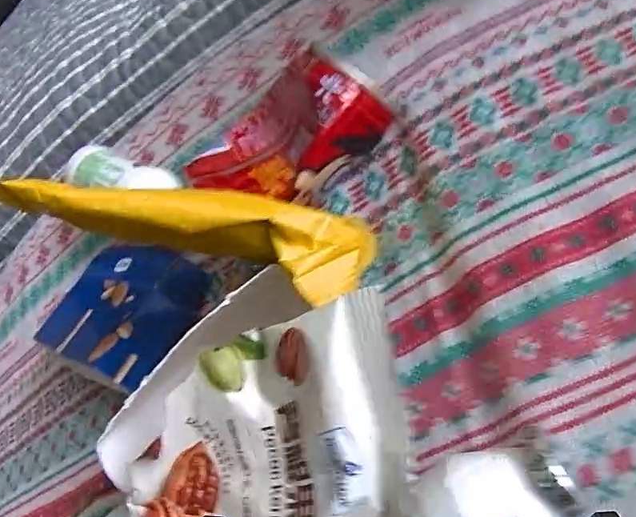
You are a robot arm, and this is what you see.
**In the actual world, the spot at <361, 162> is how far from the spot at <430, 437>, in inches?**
approx 5.1 inches

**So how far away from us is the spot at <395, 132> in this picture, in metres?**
It's about 0.257 metres away.

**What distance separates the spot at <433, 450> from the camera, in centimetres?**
The spot at <433, 450> sits about 18.0 centimetres away.

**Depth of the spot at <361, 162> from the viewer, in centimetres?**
Around 25.7 centimetres.

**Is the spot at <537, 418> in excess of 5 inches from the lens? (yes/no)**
Yes.

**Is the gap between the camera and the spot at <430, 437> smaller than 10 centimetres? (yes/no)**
No.

